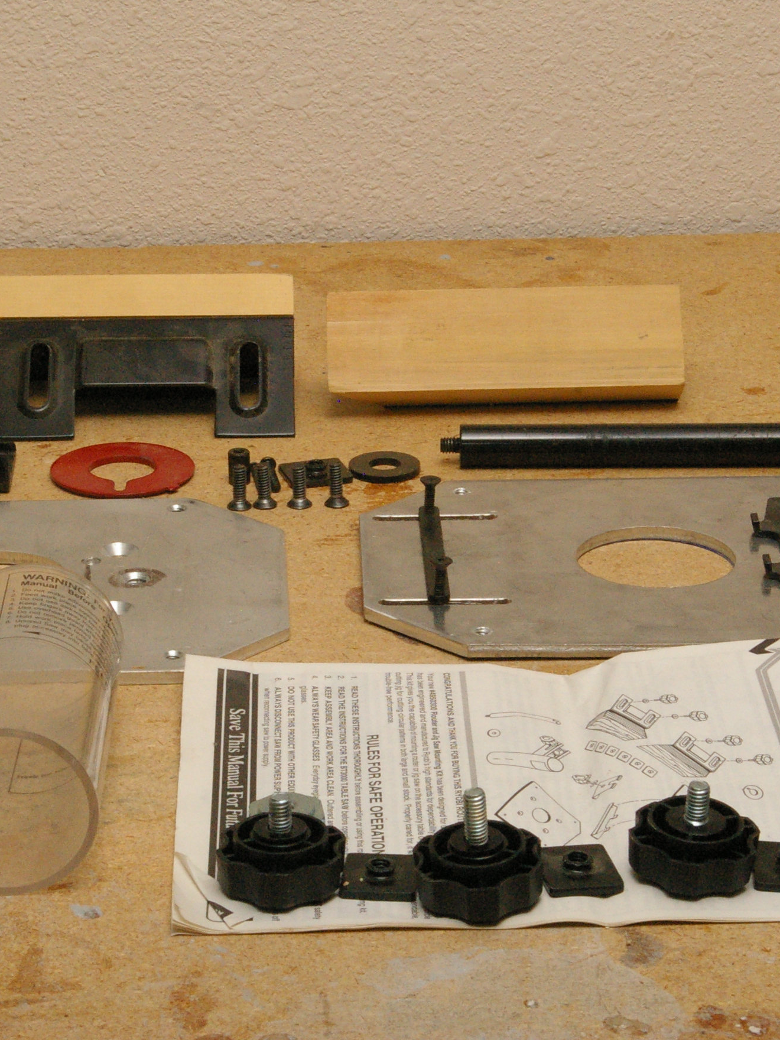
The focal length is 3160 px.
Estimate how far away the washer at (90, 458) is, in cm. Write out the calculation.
Edges: (49, 473), (194, 467)
Actual size ~ 6.9 cm
Size in the image = sqrt((194 - 49)**2 + (473 - 467)**2) = 145 px
Distance from the camera = focal length * actual size / size in the image = 3160 * 6.9 / 145 = 150.4 cm
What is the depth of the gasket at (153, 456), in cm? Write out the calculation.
Edges: (49, 472), (194, 467)
Actual size ~ 6.9 cm
Size in the image = sqrt((194 - 49)**2 + (472 - 467)**2) = 145 px
Distance from the camera = focal length * actual size / size in the image = 3160 * 6.9 / 145 = 150.4 cm
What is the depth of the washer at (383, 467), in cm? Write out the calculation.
Edges: (348, 467), (420, 467)
Actual size ~ 3.4 cm
Size in the image = 420 - 348 = 72 px
Distance from the camera = focal length * actual size / size in the image = 3160 * 3.4 / 72 = 149.2 cm
